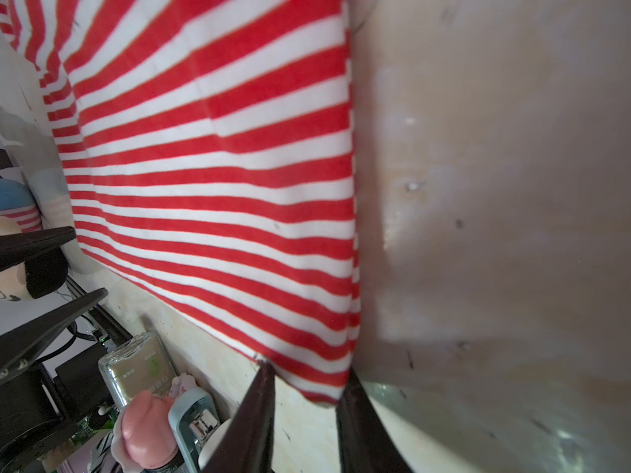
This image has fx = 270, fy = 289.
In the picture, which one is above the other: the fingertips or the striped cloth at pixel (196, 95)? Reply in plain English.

The striped cloth at pixel (196, 95) appears above the fingertips in the picture.

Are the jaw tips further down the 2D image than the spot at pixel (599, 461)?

No.

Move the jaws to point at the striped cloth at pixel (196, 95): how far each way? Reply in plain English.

Needs 2.6 cm left and 8.5 cm up to point at the striped cloth at pixel (196, 95).

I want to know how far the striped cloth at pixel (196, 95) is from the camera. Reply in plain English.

Looks like 6.8 cm.

